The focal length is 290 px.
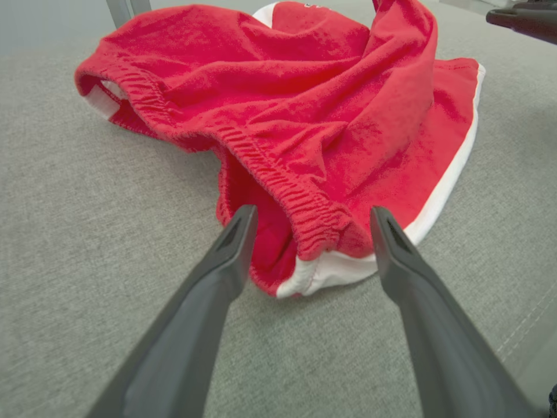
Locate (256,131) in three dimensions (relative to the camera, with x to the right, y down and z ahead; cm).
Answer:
(-1.0, -3.6, 13.1)

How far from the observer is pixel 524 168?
0.194m

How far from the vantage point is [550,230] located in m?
0.169

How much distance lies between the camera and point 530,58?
32.3cm

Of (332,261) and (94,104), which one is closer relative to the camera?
(332,261)

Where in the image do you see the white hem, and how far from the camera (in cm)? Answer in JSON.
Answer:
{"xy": [455, 168], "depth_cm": 17.1}

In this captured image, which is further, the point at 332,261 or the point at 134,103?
the point at 134,103

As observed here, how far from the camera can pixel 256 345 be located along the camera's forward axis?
0.399 ft

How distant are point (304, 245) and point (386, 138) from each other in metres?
0.085

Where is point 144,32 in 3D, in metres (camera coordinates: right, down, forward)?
(-0.086, -0.114, 0.183)

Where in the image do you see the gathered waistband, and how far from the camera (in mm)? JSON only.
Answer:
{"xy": [276, 173], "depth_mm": 113}

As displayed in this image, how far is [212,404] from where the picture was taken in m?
0.110

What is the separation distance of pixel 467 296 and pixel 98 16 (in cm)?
73.5

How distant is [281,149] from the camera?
12.7cm

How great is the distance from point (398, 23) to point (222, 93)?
131mm

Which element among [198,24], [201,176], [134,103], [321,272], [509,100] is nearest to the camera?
[321,272]

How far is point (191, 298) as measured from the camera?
0.071m

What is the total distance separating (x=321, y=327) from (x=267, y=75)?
0.488 feet

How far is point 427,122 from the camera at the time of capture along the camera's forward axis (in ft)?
0.648
